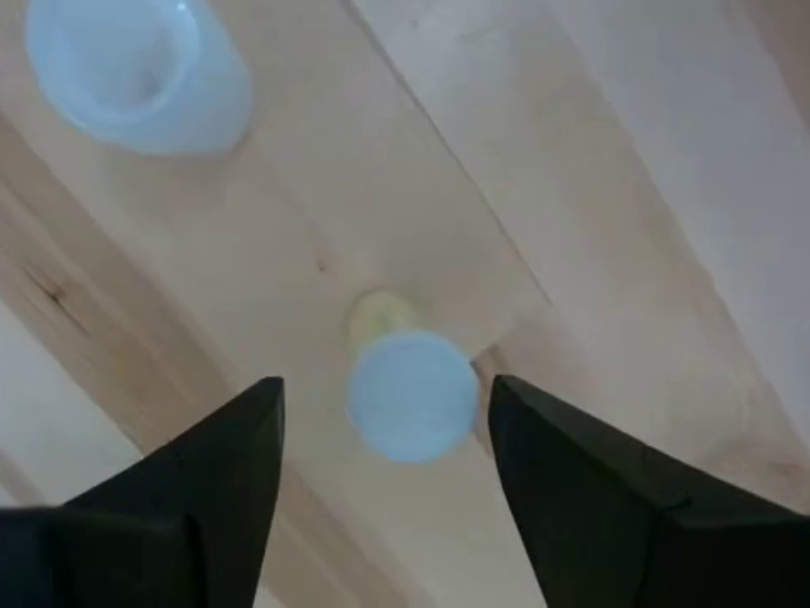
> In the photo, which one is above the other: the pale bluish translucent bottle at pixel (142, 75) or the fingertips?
The pale bluish translucent bottle at pixel (142, 75).
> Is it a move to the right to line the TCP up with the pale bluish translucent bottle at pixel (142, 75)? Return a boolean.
False
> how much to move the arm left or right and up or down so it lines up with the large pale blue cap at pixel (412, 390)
Right by 5 mm, then up by 2 mm.
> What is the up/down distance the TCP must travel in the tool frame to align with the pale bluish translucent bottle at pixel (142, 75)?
Up by 61 mm.
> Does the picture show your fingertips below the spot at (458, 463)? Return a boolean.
False.
